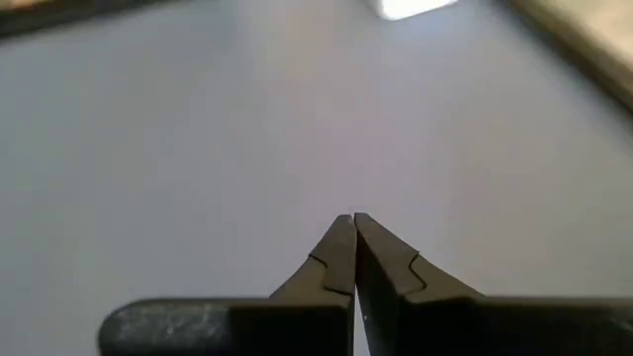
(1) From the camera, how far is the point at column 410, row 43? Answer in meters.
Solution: Around 0.38m
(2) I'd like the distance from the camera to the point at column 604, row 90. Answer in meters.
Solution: Around 0.32m
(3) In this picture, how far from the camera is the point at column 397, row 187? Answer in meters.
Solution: Around 0.29m
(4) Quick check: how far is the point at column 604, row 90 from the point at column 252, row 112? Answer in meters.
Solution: Around 0.36m
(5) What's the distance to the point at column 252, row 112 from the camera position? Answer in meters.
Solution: Around 0.35m
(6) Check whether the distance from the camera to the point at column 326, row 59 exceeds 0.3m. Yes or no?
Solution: Yes
